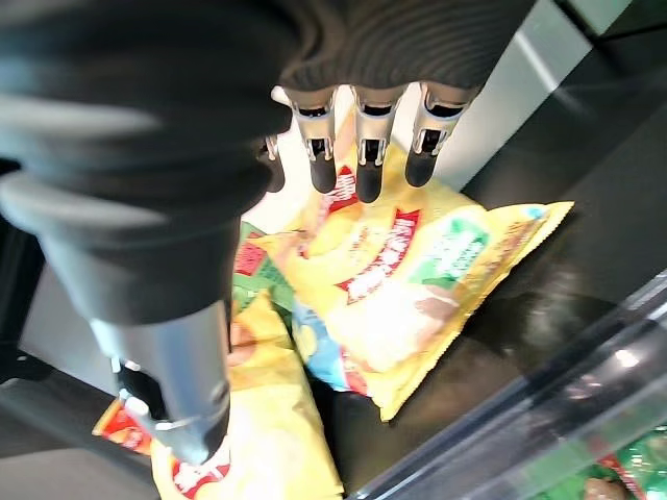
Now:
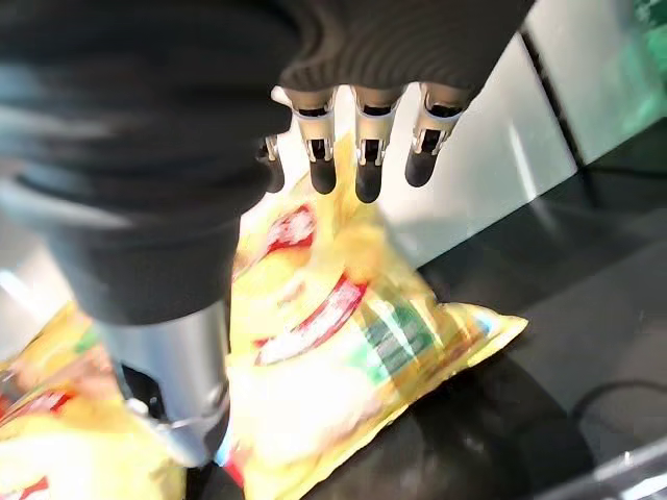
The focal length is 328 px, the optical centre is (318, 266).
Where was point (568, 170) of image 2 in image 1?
[584, 49]
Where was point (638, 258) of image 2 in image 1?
[664, 111]
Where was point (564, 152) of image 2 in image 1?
[576, 34]
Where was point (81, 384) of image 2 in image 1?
hidden
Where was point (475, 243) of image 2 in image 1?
[508, 151]
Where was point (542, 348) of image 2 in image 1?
[589, 220]
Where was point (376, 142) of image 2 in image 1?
on the gripper
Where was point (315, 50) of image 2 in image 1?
on the gripper
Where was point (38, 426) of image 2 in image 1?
hidden
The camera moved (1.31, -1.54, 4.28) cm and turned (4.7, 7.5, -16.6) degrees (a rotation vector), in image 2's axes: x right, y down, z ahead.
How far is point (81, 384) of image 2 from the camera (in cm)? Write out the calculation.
Match in image 1: hidden, so can't triangulate
Depth ≈ 26.6 cm
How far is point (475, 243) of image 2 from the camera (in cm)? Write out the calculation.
Match in image 1: (508, 151)
Lens distortion: small
With the camera's turn undone = (508, 151) rotated by (-4.7, -7.5, 16.6) degrees = (471, 234)
Parallax in y = 234 - 243 = -9 px, too small to triangulate
Depth ≈ 40.1 cm
